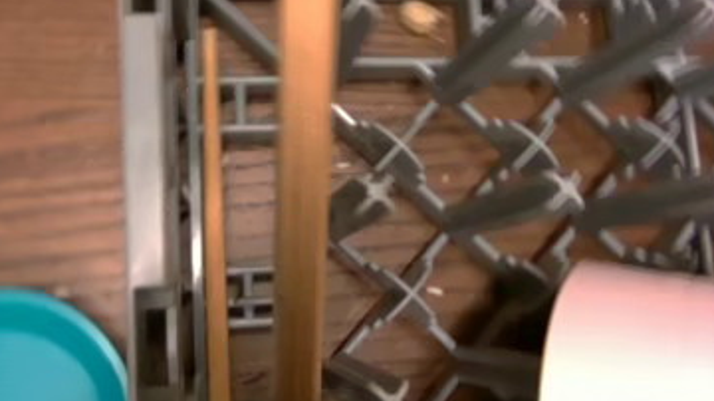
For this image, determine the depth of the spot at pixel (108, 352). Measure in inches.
About 8.5 inches from the camera.
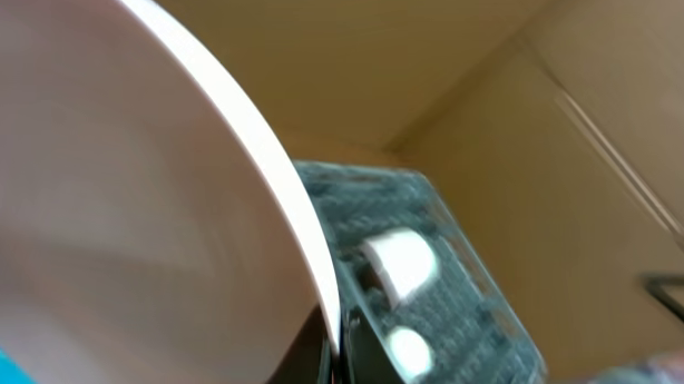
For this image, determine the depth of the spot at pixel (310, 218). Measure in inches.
About 3.0 inches from the camera.
